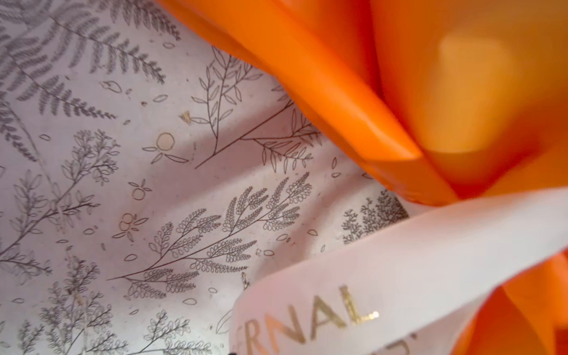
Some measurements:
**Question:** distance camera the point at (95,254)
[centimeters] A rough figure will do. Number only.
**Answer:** 12

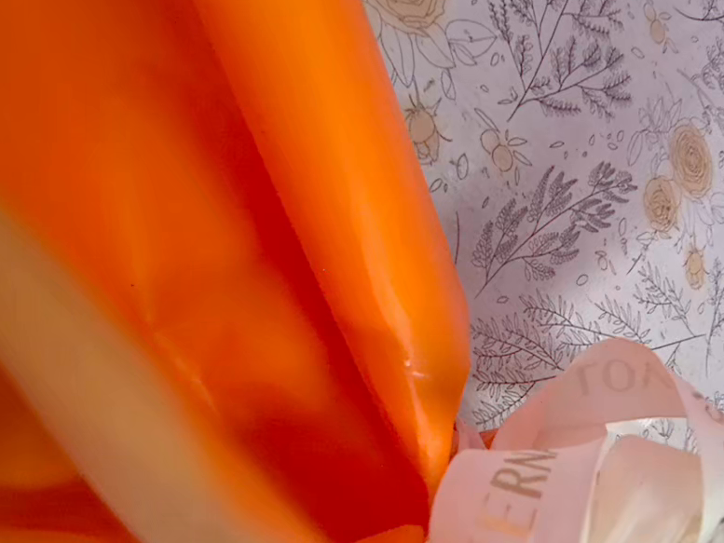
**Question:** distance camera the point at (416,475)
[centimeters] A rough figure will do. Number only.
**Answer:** 15

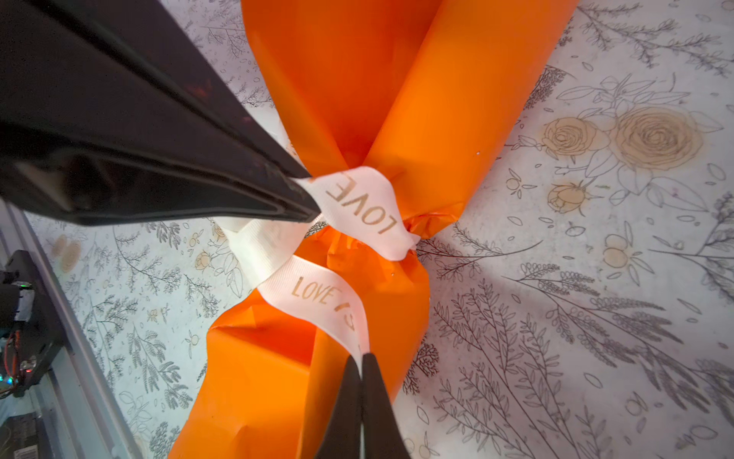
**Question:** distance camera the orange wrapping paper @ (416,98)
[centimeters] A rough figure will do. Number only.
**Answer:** 12

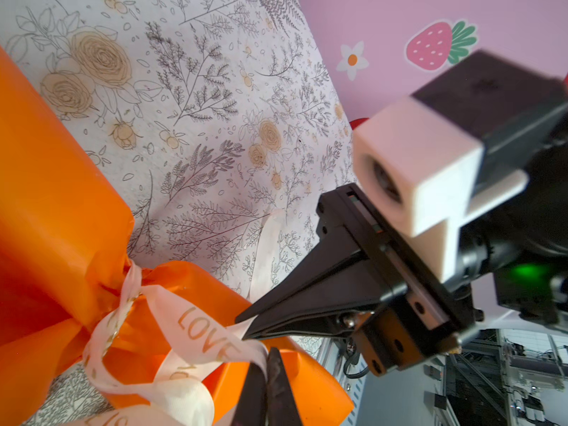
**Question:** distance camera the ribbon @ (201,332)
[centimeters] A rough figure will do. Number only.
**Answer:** 10

